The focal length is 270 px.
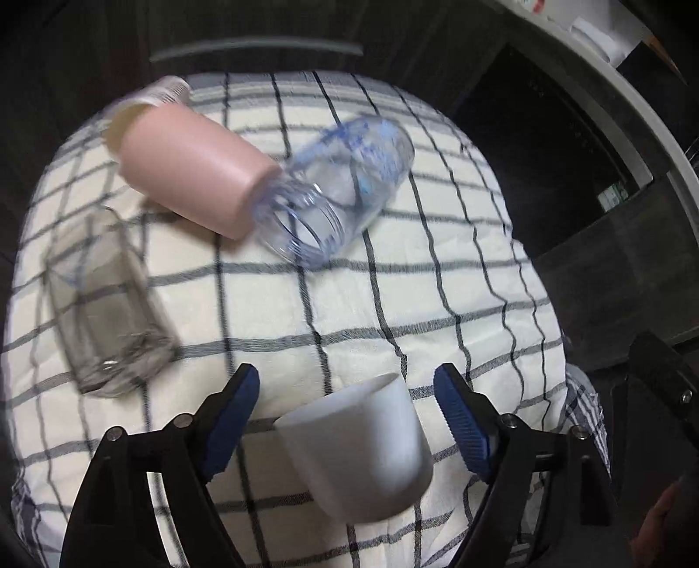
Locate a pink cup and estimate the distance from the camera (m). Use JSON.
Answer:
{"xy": [192, 166], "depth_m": 0.126}

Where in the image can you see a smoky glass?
(105, 306)

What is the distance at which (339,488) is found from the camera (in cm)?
8.7

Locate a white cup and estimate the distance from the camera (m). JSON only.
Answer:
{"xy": [362, 445], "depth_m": 0.088}

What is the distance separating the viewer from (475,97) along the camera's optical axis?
25.58 inches

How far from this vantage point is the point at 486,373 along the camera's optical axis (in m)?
0.199

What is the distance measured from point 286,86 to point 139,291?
307mm

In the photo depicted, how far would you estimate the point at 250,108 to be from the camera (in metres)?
0.228

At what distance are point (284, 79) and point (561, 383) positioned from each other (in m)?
0.512

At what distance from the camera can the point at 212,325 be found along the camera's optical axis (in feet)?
0.511

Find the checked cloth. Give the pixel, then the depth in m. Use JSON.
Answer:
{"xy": [340, 306], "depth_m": 0.185}

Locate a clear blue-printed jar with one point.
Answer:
(340, 191)

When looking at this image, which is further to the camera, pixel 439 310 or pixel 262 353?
pixel 439 310

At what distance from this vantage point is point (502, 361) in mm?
207

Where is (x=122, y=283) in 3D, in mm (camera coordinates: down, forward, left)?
(-7, 100, 114)

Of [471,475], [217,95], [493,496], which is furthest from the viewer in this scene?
[217,95]

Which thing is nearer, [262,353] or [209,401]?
[209,401]

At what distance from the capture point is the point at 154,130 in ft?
0.368

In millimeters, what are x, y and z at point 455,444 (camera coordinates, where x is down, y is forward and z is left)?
(112, 170, -83)

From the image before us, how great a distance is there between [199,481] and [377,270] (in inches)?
7.04

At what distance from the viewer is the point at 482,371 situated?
19.8 cm

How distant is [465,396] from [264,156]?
0.544 feet
